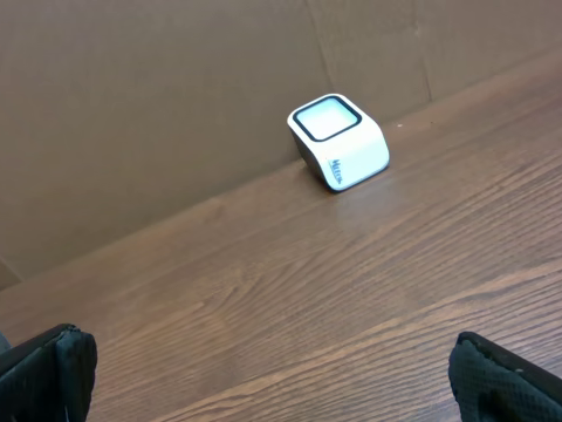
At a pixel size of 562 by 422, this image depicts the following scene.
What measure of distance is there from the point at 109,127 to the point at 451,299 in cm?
52.2

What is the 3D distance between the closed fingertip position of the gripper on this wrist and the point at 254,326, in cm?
26.1

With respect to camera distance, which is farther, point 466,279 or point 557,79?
point 557,79

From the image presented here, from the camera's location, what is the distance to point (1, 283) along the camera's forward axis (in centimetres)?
68.8

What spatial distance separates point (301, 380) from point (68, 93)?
51.1cm

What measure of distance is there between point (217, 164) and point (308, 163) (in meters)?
0.167

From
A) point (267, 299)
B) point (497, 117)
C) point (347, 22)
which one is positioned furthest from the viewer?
point (347, 22)

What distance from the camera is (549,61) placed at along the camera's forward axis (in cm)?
57.8

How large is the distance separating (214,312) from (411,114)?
436mm

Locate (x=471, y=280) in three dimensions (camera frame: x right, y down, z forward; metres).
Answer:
(0.149, 0.055, 0.300)

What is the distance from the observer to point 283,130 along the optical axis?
61.4cm

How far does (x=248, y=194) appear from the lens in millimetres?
587

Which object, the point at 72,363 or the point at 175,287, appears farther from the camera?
the point at 175,287

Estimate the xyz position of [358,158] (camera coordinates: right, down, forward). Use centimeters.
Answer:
(9.6, -6.4, 47.4)

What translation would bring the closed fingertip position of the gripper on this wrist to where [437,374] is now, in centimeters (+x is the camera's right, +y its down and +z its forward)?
(10.5, 7.2, 15.3)

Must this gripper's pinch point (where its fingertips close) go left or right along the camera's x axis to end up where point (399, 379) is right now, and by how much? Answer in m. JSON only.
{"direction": "right", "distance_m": 0.083}

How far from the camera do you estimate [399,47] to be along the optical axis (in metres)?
0.574

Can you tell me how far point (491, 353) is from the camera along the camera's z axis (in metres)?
0.081

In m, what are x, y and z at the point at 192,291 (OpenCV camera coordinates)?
(-0.100, 0.091, 0.426)

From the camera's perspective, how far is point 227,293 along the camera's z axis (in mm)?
401

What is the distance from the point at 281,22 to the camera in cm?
53.5

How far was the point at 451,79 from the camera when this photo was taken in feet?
1.993

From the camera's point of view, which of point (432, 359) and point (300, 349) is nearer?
point (432, 359)

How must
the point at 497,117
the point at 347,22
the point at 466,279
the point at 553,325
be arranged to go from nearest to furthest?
the point at 553,325
the point at 466,279
the point at 497,117
the point at 347,22

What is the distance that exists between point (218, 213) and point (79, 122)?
25.3 cm

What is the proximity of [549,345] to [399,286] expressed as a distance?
0.359 ft

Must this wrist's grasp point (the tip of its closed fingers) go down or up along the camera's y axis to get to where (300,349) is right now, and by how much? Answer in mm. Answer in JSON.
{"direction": "down", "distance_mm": 77}
